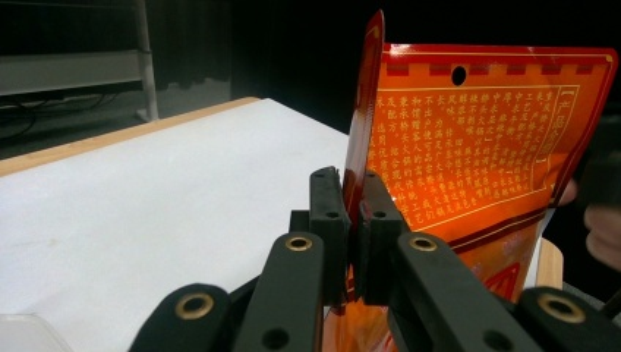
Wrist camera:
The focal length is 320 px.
Prompt: Depth reading at the spot at pixel (448, 113) in meters? Answer in JSON.
Response: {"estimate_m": 0.149}

Prompt: How far away from the viewer does the spot at pixel (210, 261) sit in meters? Answer in JSON.
Response: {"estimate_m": 0.293}

Prompt: Find the distance between the spot at pixel (554, 62) and the camera. Give it in meters. Answer in JSON.
Response: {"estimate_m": 0.154}

